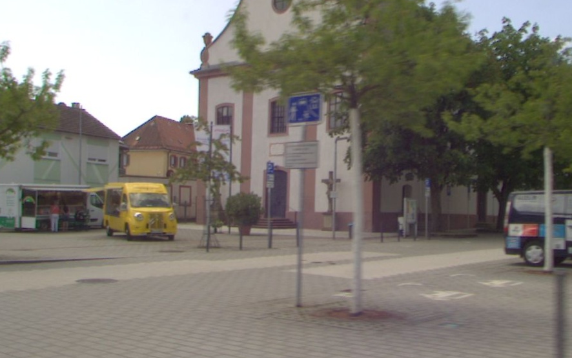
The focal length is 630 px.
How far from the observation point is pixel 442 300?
1061 cm

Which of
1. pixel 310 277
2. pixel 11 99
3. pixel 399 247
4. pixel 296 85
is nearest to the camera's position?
pixel 296 85

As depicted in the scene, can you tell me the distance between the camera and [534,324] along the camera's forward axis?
8.23 metres

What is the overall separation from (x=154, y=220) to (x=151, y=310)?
58.5ft

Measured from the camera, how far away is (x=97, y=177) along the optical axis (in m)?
43.4

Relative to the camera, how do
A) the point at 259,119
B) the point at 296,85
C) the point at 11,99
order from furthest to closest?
the point at 259,119, the point at 11,99, the point at 296,85

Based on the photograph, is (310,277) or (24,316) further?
(310,277)

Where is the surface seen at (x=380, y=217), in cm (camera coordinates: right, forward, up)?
(598, 3963, -234)

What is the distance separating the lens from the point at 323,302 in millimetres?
10411

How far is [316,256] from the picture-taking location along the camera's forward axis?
66.7 feet

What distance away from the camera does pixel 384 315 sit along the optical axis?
30.1 feet

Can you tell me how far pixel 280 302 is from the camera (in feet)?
34.0

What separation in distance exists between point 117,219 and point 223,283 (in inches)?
685

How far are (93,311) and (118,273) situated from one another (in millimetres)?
5108

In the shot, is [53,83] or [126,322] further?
[53,83]

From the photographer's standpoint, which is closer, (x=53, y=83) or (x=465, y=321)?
(x=465, y=321)

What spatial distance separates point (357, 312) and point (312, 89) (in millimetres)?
3133

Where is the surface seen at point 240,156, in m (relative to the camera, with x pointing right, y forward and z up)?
(-3.32, 46.86, 1.62)

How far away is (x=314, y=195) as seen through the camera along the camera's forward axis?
41909mm

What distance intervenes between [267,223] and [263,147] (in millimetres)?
5991

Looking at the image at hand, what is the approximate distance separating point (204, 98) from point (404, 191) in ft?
56.1

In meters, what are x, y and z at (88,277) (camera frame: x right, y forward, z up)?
(-4.12, 13.29, -1.98)

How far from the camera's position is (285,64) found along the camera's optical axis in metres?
8.89
